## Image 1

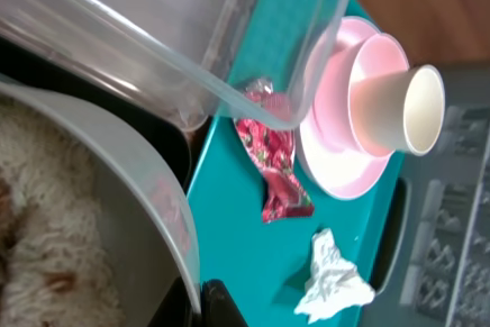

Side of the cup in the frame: right.
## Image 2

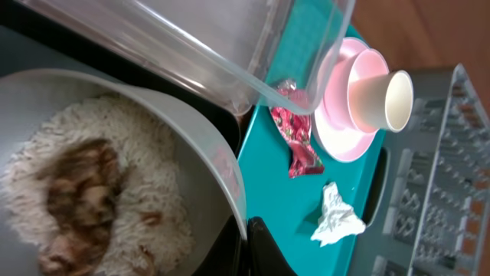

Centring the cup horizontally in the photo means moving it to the left.
